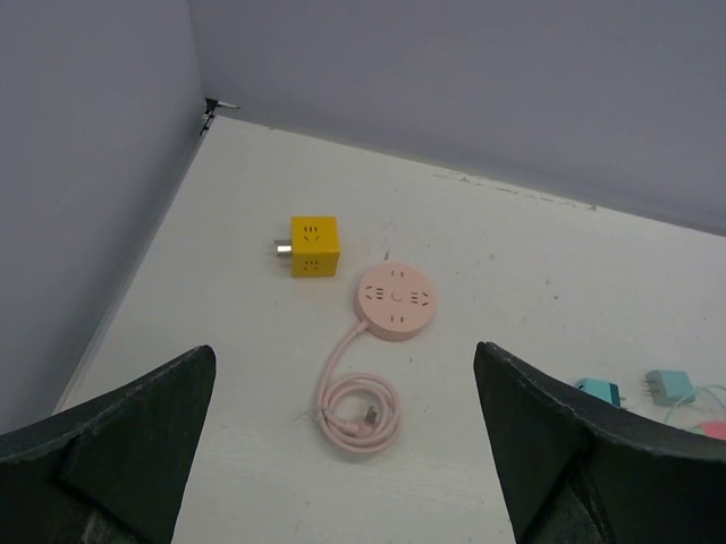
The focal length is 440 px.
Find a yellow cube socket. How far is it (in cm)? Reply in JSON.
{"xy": [314, 246], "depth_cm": 54.5}
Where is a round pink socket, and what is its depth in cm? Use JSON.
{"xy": [395, 302], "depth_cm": 56.0}
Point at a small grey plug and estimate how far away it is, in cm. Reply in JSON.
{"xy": [279, 245], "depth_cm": 57.7}
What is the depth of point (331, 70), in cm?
66.1
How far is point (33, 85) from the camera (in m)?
0.37
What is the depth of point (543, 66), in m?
0.61
